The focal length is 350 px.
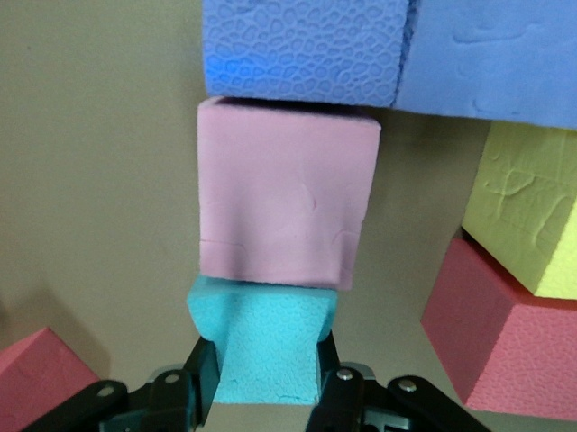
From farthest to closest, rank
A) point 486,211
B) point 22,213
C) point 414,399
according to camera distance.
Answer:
point 22,213, point 486,211, point 414,399

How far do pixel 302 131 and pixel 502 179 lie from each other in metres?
0.10

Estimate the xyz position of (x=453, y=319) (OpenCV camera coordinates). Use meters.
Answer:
(0.085, 0.053, 0.181)

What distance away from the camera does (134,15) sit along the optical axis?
151mm

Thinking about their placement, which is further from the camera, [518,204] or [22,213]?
[22,213]

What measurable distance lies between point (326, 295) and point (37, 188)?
6.39 inches

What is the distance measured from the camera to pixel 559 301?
5.56 inches

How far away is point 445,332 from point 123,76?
8.16 inches

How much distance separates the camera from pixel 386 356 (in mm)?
225

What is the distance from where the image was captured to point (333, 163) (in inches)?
4.48

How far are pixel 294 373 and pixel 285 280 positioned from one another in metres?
0.04

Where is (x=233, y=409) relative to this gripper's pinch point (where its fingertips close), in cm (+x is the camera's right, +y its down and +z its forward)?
(-3.0, 7.6, 8.1)

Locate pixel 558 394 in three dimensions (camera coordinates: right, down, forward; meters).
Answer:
(0.121, 0.080, 0.157)

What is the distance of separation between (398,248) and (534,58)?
0.11 metres

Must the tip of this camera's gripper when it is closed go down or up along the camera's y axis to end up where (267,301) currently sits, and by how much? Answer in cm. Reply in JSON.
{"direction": "up", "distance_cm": 2.9}

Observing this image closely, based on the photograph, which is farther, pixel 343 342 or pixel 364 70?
pixel 343 342

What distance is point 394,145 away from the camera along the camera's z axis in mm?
169

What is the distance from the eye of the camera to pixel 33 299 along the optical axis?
0.21 metres

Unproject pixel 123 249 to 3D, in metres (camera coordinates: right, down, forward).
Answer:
(-0.094, 0.018, 0.196)

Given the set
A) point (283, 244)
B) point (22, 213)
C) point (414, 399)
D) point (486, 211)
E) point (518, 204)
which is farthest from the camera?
point (22, 213)

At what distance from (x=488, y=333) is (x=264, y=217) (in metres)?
0.12

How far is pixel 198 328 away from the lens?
5.24 inches

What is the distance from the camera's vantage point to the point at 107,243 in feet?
0.64

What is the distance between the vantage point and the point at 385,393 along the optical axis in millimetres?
111

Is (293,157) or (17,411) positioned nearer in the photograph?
(293,157)

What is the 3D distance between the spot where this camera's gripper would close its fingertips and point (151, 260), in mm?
85

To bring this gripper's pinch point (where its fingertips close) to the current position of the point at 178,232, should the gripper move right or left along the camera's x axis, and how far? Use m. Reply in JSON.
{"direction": "left", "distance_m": 0.050}
